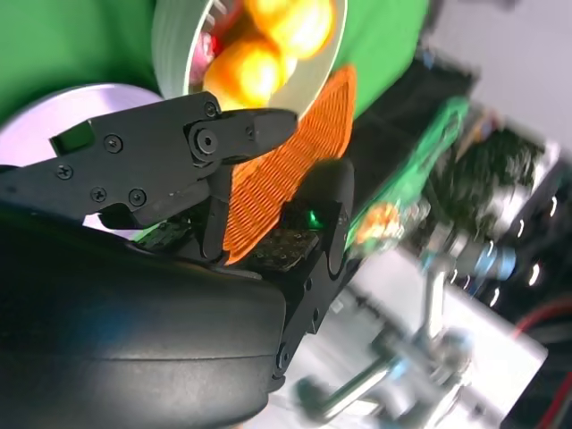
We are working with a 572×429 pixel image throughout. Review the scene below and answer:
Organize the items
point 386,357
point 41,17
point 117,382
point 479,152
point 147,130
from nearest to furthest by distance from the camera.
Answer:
point 117,382 → point 147,130 → point 41,17 → point 386,357 → point 479,152

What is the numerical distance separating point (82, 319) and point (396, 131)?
110.4cm

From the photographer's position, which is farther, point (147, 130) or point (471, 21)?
point (471, 21)

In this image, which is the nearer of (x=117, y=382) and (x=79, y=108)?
(x=117, y=382)

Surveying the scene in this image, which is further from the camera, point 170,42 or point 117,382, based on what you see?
point 170,42

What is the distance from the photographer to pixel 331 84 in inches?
16.73

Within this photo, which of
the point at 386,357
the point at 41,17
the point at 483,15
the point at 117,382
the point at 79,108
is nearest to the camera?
the point at 117,382

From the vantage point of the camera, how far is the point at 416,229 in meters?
1.141

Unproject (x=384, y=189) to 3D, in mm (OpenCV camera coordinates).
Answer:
(279, -71, 1022)

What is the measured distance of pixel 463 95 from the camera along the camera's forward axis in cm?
109.8

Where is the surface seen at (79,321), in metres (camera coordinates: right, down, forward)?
(-0.040, 0.020, 0.064)

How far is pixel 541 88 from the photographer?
2125 mm

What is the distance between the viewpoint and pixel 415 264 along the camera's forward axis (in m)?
2.081

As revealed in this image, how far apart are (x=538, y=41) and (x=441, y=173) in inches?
94.55

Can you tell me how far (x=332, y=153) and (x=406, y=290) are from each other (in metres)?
1.684

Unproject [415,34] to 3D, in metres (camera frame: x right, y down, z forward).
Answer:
(0.266, -0.380, 0.731)

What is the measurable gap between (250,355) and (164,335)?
1.13 inches

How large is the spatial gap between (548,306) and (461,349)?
3.881 metres

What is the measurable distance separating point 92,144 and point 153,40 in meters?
0.216

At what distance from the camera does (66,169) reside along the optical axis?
0.084m

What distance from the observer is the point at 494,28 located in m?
2.067

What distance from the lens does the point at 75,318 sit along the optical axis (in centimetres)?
6.4

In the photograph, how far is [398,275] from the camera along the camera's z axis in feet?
6.811
